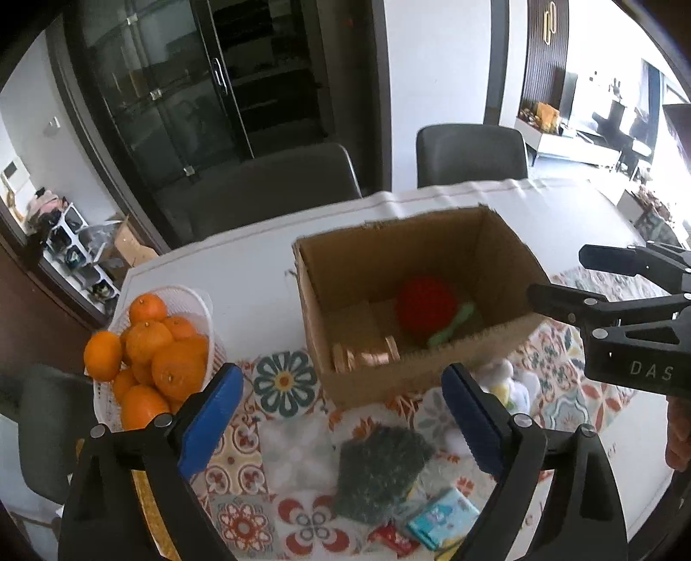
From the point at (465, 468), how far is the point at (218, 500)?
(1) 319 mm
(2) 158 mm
(1) 319 mm
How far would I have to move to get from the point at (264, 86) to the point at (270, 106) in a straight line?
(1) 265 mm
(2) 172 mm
(1) 265 mm
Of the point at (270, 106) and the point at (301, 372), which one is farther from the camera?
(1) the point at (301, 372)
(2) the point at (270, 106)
(2) the point at (270, 106)
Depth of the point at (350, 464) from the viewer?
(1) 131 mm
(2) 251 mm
(2) 251 mm
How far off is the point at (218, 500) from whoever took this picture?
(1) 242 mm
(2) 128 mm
(1) 242 mm
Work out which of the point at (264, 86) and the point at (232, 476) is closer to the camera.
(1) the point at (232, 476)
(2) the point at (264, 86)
(1) the point at (232, 476)
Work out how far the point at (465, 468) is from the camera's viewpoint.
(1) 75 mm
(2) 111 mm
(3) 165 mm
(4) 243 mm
(4) 243 mm
